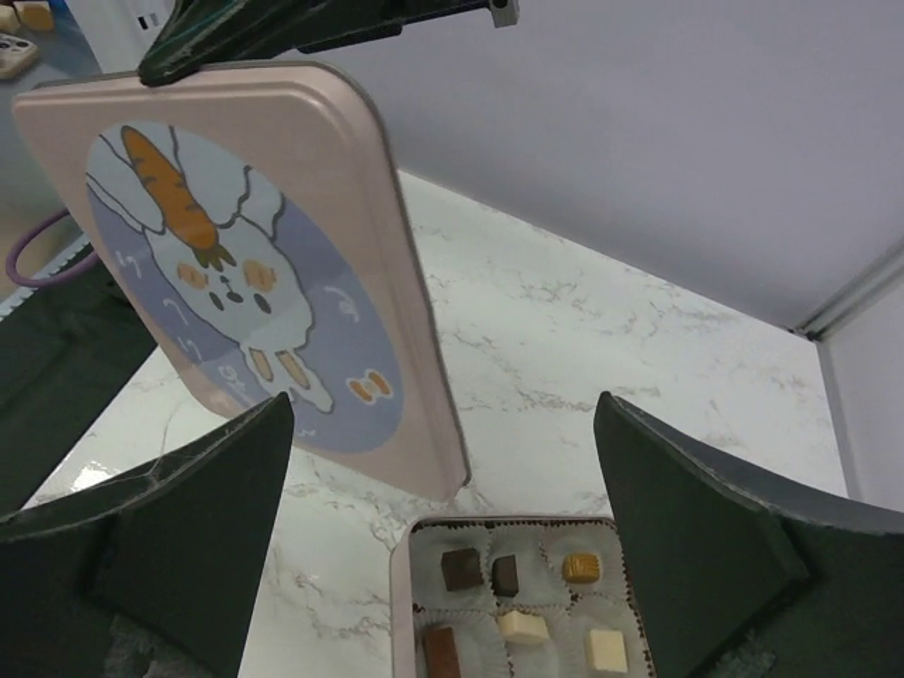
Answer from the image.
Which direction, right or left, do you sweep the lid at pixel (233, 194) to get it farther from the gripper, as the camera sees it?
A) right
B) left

B

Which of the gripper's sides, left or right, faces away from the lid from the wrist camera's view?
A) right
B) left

A

